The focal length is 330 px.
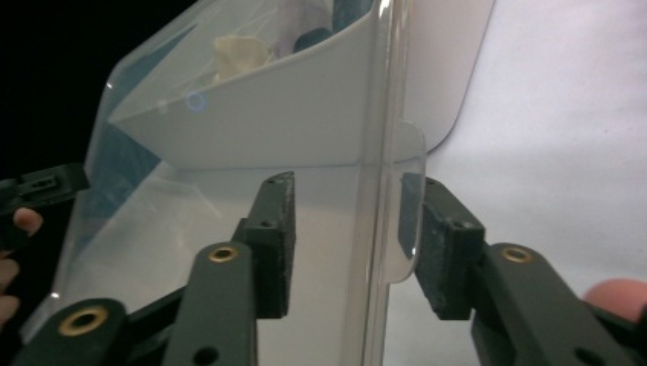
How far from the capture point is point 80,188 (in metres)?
0.276

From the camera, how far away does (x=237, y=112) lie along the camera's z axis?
0.193m

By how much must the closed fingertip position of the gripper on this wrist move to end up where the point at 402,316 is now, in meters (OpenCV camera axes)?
(0.021, 0.044, 0.012)

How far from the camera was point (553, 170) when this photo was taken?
0.128 m

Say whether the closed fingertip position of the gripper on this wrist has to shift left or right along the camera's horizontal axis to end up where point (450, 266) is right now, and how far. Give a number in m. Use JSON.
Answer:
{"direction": "right", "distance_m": 0.020}

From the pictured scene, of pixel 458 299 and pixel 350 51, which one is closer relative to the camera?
pixel 458 299

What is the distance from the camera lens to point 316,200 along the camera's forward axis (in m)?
0.189

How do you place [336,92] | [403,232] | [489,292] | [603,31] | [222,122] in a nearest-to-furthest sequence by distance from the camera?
1. [489,292]
2. [403,232]
3. [336,92]
4. [603,31]
5. [222,122]

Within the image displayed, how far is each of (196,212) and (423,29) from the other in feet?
0.706

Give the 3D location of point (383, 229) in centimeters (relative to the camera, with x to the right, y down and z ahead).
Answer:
(1.7, 1.3, 9.4)

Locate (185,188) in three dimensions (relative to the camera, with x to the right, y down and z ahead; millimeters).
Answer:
(-127, 5, 308)

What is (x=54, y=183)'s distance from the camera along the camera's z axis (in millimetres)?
263

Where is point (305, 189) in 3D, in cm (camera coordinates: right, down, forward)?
(-1.0, 0.4, 19.8)

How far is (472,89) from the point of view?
181 mm

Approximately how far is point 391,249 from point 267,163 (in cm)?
15.1

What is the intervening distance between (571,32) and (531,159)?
0.084 m

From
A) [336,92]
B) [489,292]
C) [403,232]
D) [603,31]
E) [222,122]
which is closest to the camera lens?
[489,292]

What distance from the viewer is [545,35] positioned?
0.176m

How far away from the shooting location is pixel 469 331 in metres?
0.109

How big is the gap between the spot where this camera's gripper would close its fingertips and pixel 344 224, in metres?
0.057

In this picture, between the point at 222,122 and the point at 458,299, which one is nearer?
the point at 458,299

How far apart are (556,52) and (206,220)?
9.58 inches

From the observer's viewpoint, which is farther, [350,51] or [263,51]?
[263,51]

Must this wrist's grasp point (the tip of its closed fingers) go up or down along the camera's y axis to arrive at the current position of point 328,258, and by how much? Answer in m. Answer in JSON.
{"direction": "down", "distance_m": 0.030}

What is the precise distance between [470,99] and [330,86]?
0.289 feet

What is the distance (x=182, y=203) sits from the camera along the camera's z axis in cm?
29.5
